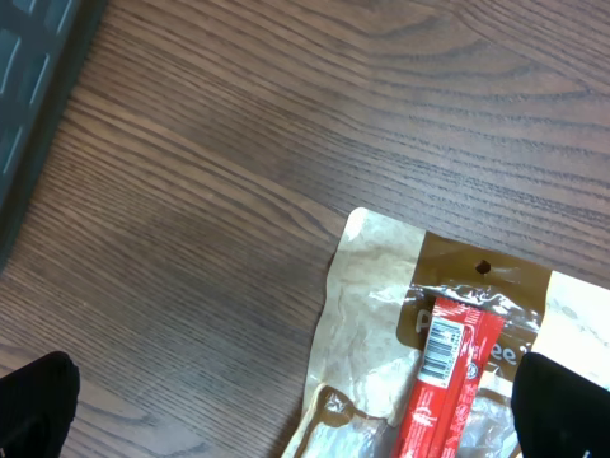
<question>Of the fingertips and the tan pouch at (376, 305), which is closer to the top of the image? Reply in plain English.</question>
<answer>The tan pouch at (376, 305) is nearer the top of the image than the fingertips.</answer>
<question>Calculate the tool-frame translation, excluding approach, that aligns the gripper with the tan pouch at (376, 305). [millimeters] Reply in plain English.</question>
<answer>Go 51 millimetres to the right and 70 millimetres down.</answer>
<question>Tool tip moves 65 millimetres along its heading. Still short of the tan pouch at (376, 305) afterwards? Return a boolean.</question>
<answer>true</answer>
